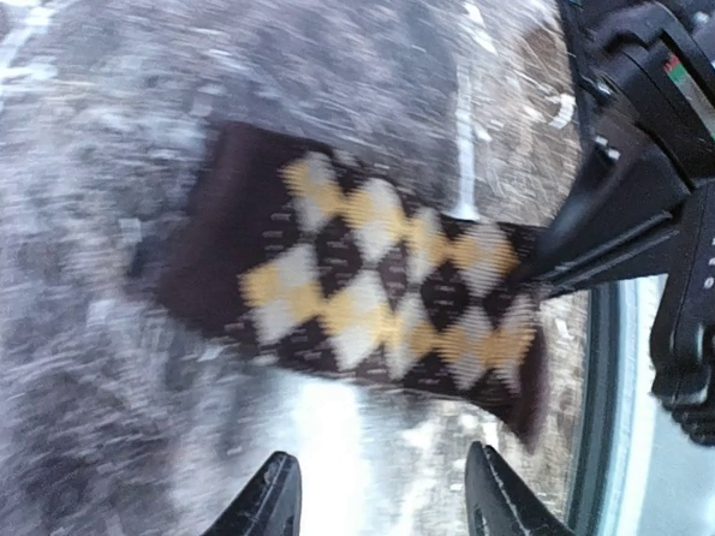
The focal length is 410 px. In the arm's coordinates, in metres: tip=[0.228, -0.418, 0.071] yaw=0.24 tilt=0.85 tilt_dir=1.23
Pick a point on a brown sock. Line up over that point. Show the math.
Brown sock: at (308, 260)
Going straight down, the gripper lands at: (298, 428)
Error right in the picture: about -0.003 m
Error up in the picture: about 0.058 m
Picture right, in the arm's axes = (cos(yaw), sin(yaw)) = (cos(0.24), sin(0.24)) = (0.971, 0.238)
Picture up, in the arm's axes = (-sin(yaw), cos(yaw)) = (-0.238, 0.971)
Move = error right * picture right + error up * picture up = -0.003 * (0.971, 0.238) + 0.058 * (-0.238, 0.971) = (-0.017, 0.056) m
New position = tip + move = (0.228, -0.418) + (-0.017, 0.056) = (0.211, -0.362) m
Distance to move = sqrt((-0.017)^2 + 0.056^2) = 0.059 m
Lined up already (within 0.02 m)? 0.059 >= 0.02, so no
